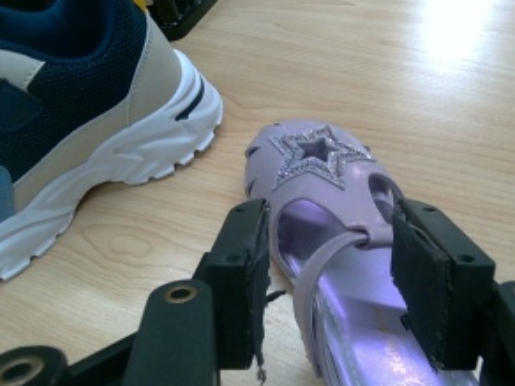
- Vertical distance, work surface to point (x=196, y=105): 3 cm.
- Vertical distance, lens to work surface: 17 cm.
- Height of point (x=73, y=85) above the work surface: 7 cm.
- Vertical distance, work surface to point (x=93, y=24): 8 cm.
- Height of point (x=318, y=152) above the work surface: 5 cm.
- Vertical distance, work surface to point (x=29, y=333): 0 cm.
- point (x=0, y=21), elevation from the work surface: 8 cm.
